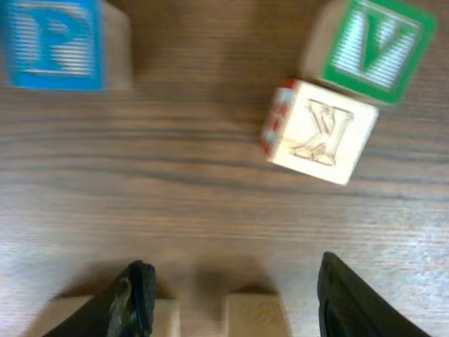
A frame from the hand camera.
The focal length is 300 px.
The blue block sits on which side of the fingers, left or right? Answer: Left.
For the next grasp on the cube @ column 255, row 318, shift left or shift right? Answer: Right.
What vertical offset, in the gripper frame, lies between the cube @ column 255, row 318 and the gripper's approach axis, in cm? Answer: 5.7 cm down.
Please tell me if, in the camera image, the end effector must shift up or down to be aimed at the blue block. Answer: Up.
How far must the jaws travel forward to reach the level of the blue block, in cm? Answer: 3.8 cm.
